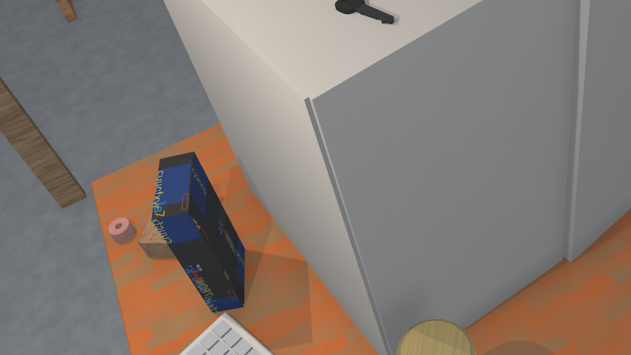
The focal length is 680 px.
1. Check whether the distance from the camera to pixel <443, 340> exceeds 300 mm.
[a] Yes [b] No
a
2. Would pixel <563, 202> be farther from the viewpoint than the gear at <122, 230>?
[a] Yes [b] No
b
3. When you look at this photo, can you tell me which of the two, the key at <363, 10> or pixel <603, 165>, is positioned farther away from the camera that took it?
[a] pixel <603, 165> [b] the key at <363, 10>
a
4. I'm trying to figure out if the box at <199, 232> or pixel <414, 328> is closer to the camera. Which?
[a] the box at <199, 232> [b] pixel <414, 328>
b
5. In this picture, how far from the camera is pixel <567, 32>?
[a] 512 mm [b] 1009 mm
a
